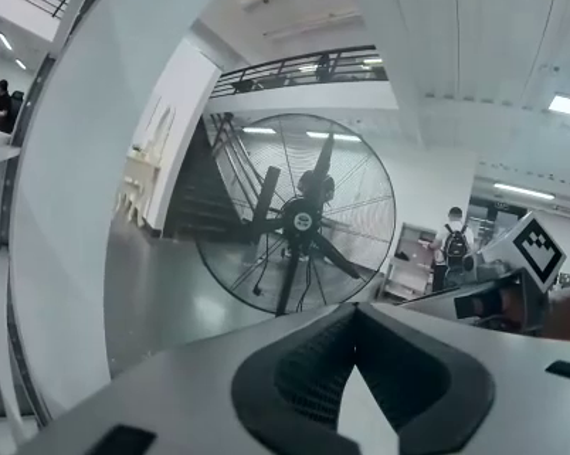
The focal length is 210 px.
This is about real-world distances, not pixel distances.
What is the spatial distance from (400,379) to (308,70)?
4429 millimetres

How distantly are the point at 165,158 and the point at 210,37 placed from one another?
4.348 meters

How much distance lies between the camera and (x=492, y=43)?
78.0 cm

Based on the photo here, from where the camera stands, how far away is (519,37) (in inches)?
22.23

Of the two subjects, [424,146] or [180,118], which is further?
[424,146]

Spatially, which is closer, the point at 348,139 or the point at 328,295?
the point at 348,139

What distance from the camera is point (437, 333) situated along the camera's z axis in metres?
0.066

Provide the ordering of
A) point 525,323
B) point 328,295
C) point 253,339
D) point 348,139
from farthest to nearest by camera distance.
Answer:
point 328,295 → point 348,139 → point 525,323 → point 253,339

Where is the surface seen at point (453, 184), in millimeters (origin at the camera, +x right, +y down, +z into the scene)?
(2612, -619, 2620)

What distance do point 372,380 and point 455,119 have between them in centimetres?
323.8

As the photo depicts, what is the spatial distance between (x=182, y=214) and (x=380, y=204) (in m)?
2.434

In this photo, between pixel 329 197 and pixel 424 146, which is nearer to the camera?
pixel 329 197

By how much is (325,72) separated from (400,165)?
2.143 metres

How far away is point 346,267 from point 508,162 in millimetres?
3878

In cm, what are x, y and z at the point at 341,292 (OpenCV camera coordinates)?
(22.7, 28.4, 88.7)

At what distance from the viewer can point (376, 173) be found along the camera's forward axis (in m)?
0.778

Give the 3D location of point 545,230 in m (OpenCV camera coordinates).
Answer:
(0.263, 0.017, 0.119)

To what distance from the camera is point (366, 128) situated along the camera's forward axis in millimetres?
3233

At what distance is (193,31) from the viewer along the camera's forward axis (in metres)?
4.012

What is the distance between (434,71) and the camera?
1.471 meters

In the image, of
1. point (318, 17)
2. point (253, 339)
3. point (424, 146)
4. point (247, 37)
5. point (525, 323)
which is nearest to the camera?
point (253, 339)

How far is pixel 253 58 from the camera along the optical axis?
15.547 feet

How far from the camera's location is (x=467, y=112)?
1705mm
